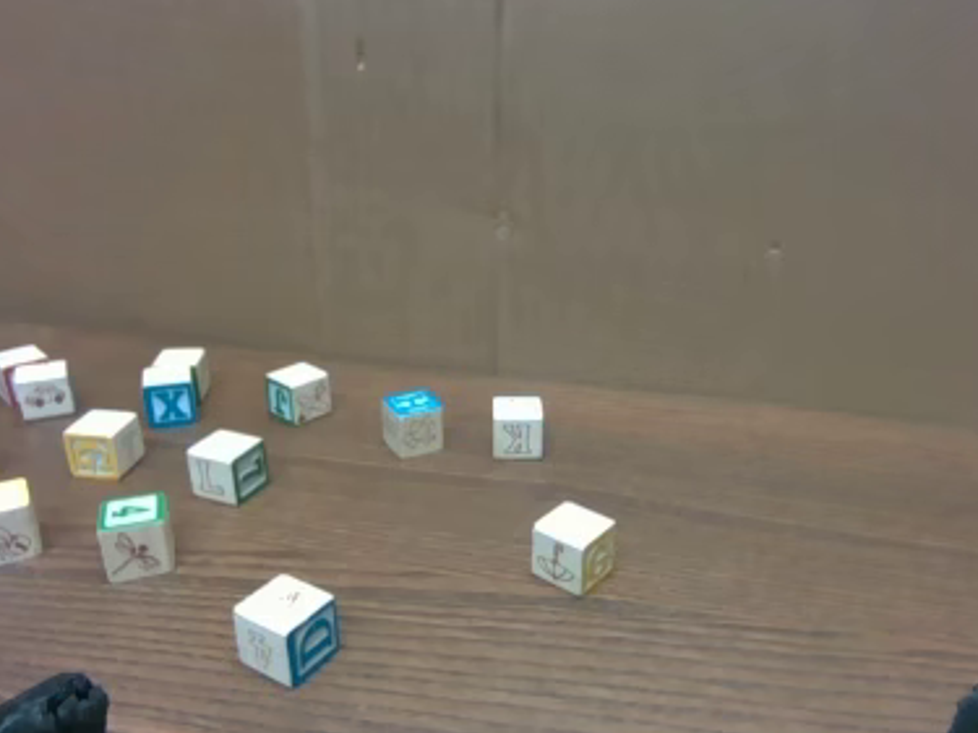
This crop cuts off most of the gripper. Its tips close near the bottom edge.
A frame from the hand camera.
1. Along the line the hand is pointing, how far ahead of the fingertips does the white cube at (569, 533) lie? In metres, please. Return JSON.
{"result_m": 0.274}
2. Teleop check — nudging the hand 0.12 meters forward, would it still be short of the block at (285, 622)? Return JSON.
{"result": true}
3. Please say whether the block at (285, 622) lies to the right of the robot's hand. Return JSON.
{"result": false}
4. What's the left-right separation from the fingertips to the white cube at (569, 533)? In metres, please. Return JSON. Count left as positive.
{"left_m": -0.009}
